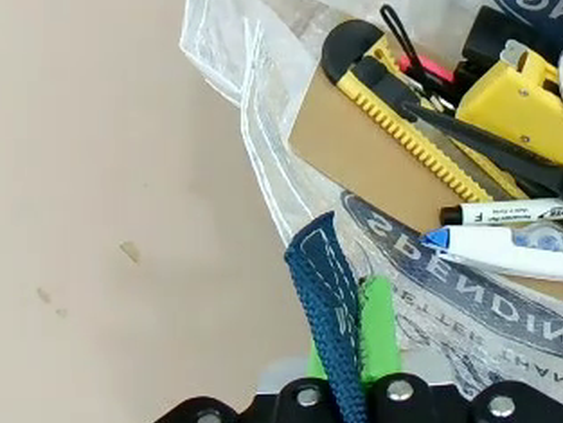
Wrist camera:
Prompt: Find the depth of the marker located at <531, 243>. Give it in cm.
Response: 21.2 cm.

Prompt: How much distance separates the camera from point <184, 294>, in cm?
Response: Estimated at 35.4 cm.

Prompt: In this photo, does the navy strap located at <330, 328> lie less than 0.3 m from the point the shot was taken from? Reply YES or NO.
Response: YES

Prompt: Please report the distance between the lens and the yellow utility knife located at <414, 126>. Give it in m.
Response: The camera is 0.212 m from the yellow utility knife located at <414, 126>.

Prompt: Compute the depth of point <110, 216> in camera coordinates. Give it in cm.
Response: I'd say 36.0 cm.

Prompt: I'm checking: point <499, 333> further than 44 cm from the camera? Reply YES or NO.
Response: NO

